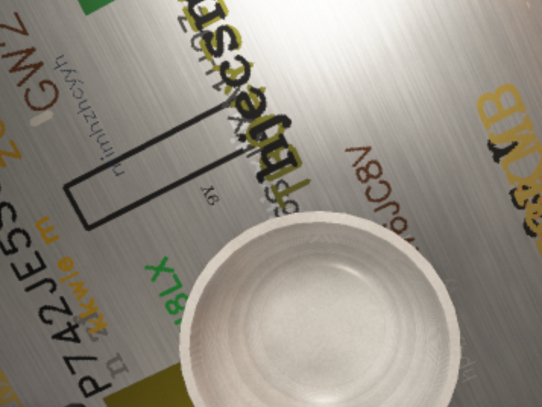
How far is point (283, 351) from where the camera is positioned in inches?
6.52

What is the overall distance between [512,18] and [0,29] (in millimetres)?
169

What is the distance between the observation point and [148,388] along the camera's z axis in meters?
0.178

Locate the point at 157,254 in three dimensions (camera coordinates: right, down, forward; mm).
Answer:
(-39, 18, 175)

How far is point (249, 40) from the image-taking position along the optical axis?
0.167 meters

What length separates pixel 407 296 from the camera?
0.494 feet

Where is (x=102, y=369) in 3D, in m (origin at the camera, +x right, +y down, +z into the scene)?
(-0.061, 0.061, 0.180)

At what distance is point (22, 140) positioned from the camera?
0.181 metres

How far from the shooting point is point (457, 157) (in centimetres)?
15.8

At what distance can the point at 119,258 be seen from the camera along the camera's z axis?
0.582 feet

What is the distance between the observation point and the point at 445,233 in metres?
0.159
